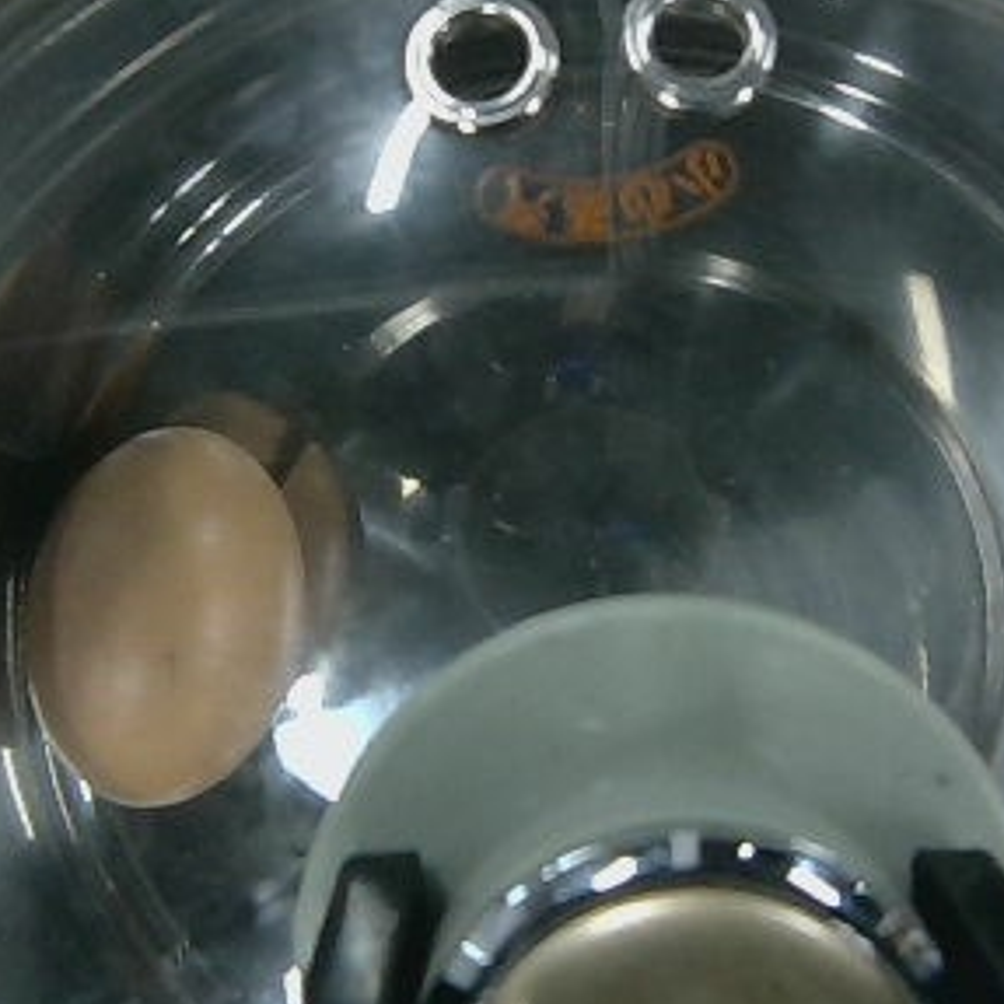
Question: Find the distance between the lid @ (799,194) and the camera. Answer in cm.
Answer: about 26 centimeters

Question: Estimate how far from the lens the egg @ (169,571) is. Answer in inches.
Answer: about 9 inches

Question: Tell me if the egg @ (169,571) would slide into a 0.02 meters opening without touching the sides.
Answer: no

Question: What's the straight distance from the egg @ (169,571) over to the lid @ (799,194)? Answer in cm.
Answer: about 11 centimeters

